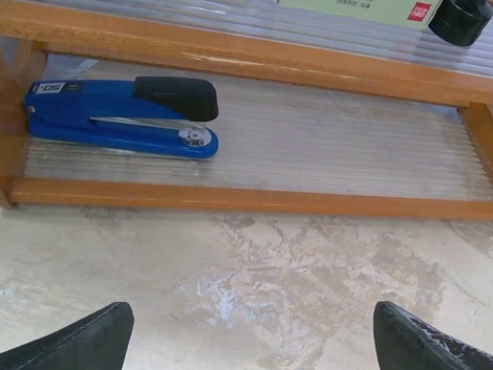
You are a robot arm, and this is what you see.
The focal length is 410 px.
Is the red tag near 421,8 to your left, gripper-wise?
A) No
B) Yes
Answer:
A) No
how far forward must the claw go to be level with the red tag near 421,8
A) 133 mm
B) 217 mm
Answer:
B) 217 mm
